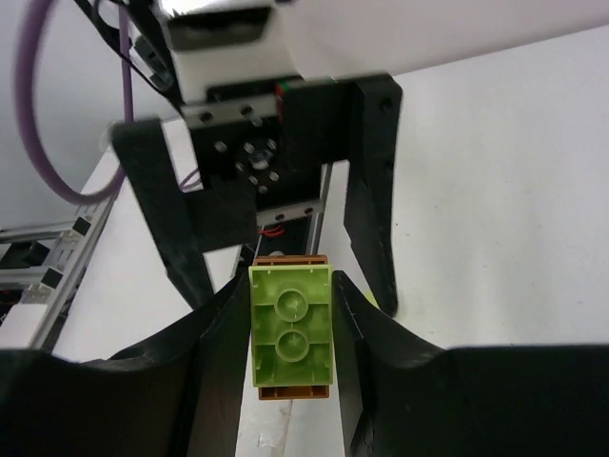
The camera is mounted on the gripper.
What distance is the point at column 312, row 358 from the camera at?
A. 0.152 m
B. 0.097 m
A
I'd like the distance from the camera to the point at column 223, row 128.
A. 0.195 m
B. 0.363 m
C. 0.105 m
A
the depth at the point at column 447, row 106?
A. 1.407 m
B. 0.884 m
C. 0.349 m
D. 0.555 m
D
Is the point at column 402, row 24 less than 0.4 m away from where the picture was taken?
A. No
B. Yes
A
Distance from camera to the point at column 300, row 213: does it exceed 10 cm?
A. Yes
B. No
A
